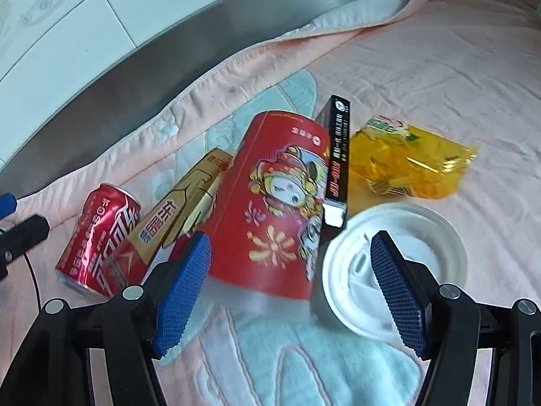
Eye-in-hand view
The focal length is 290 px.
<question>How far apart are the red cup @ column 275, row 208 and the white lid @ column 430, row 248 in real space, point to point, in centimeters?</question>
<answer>~11.8 centimeters.</answer>
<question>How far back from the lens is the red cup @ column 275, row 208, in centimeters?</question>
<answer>~14.6 centimeters.</answer>
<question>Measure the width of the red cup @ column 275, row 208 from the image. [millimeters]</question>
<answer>~61 millimeters.</answer>
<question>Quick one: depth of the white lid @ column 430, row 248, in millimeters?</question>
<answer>~180 millimeters.</answer>
